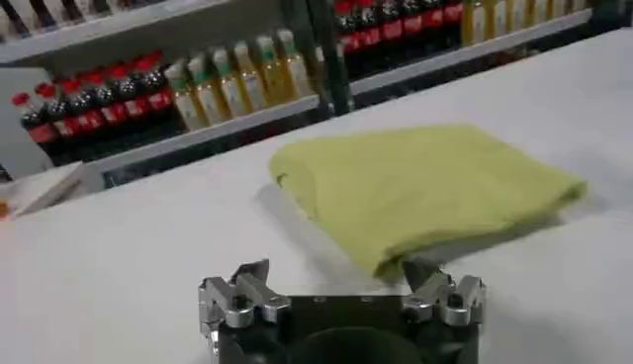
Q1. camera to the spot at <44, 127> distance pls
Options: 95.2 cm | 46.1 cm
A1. 95.2 cm

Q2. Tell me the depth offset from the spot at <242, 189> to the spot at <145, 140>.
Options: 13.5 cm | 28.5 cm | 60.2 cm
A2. 60.2 cm

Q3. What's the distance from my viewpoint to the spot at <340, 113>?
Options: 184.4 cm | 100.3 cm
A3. 100.3 cm

